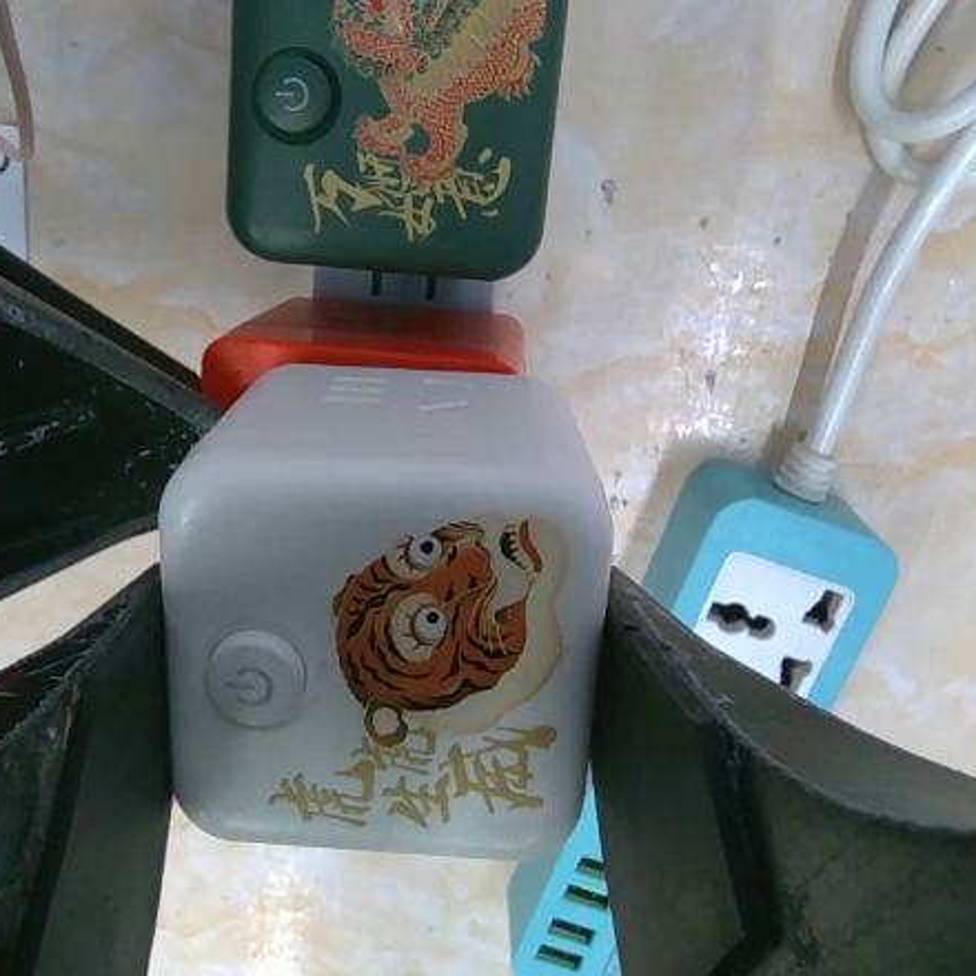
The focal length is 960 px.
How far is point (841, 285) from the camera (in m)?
0.246
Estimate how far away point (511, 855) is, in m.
0.126
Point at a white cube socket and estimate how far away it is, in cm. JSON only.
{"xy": [384, 511], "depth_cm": 11.4}
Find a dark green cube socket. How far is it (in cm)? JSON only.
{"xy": [398, 23], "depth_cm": 15.8}
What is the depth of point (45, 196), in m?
0.256
